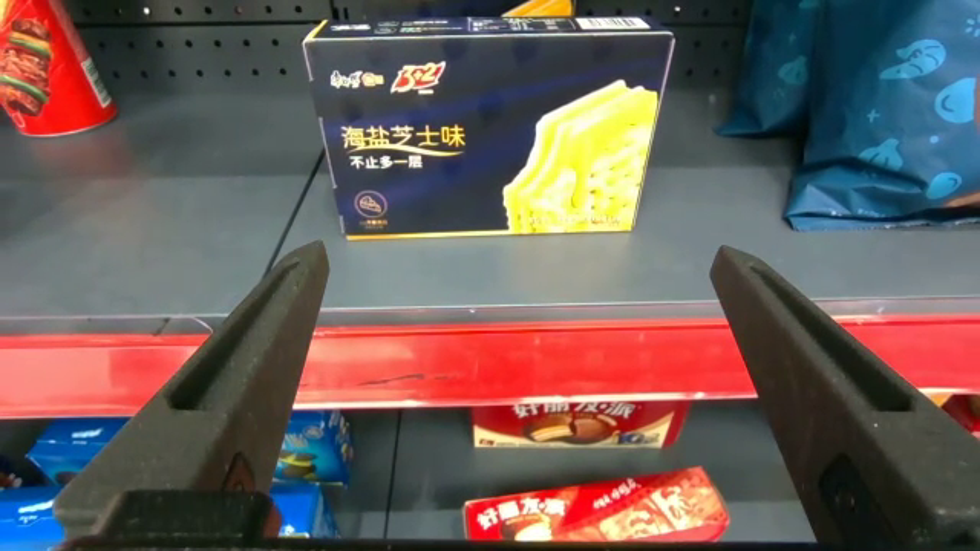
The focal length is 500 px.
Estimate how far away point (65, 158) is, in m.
0.426
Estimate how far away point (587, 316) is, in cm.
29.2
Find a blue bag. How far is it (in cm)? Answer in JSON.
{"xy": [890, 173], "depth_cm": 33.2}
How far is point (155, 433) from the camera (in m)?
0.070
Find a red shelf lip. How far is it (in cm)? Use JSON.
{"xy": [470, 365], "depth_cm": 29.7}
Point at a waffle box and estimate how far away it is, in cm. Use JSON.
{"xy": [487, 114], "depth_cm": 30.2}
